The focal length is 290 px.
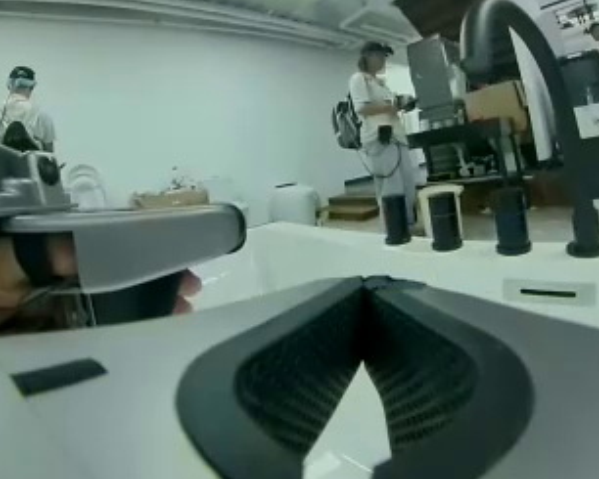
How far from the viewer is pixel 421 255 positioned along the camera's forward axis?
41.2 centimetres

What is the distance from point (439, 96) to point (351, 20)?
1.573 meters

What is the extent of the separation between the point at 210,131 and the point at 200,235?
11.094 ft

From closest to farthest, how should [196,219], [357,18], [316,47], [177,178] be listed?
[196,219]
[177,178]
[357,18]
[316,47]

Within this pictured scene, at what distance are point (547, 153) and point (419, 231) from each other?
144.1cm

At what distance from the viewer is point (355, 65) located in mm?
4173

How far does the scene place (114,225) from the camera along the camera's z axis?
12.7cm

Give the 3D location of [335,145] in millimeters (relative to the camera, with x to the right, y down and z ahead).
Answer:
(506, -1345, 4146)

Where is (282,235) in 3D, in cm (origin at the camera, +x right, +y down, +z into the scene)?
(-4.1, -0.9, 75.8)

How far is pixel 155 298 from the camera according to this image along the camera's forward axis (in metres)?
0.163

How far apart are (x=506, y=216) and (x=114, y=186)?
3244 mm

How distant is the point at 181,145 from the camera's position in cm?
304.0

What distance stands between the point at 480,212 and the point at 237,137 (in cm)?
278.2

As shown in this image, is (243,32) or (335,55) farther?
(335,55)

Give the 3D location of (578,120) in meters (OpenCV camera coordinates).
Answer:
(1.766, -0.621, 1.254)

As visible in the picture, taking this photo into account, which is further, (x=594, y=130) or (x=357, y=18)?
(x=357, y=18)

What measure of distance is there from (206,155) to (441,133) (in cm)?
246.2

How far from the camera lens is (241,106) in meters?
3.313

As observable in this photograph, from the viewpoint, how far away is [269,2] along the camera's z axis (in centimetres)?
289.0

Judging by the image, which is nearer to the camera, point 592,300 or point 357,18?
point 592,300

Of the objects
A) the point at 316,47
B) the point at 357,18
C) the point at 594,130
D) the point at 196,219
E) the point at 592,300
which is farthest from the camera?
the point at 316,47

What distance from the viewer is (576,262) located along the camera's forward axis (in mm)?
247

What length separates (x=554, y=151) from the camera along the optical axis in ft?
6.944
